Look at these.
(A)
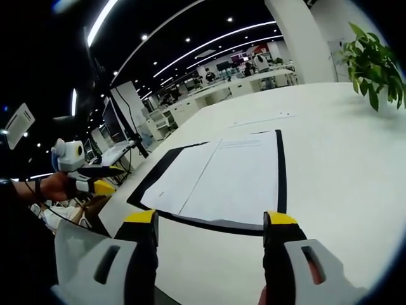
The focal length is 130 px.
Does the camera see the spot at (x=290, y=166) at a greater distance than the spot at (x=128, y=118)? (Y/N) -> N
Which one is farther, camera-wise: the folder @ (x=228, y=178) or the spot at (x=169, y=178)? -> the spot at (x=169, y=178)
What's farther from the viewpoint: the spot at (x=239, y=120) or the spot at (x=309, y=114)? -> the spot at (x=239, y=120)
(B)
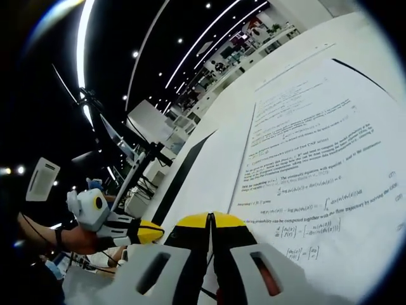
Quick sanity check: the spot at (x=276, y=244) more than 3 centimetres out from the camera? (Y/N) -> Y
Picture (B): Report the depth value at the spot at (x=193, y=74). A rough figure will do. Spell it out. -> five hundred nine centimetres
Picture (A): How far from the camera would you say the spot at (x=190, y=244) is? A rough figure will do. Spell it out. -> twenty centimetres
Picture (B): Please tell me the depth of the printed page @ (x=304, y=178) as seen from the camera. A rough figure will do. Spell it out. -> eight centimetres
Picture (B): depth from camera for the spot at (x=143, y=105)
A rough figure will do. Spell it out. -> four hundred thirty-six centimetres
